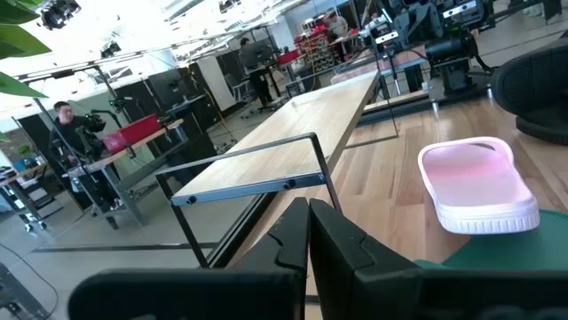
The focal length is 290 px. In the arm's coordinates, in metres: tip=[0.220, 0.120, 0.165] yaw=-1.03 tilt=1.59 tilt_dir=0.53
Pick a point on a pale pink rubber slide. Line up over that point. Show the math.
Pale pink rubber slide: at (470, 187)
Where the gripper would land: below the image
Offset right in the image ≈ 0.150 m
Offset up in the image ≈ 0.194 m
Image right, in the arm's axes = (cos(yaw), sin(yaw)) = (cos(-1.03), sin(-1.03)) = (0.515, -0.857)
Image up, in the arm's axes = (-sin(yaw), cos(yaw)) = (0.857, 0.515)
Move = offset right · image right + offset up · image up = 0.150 · (0.515, -0.857) + 0.194 · (0.857, 0.515) = (0.244, -0.029) m
Goal = tip + move = (0.220, 0.120) + (0.244, -0.029) = (0.464, 0.091) m
Distance to move = √(0.244² + (-0.029)²) = 0.246 m
Lined up already (within 0.02 m)? 0.246 ≥ 0.02, so no
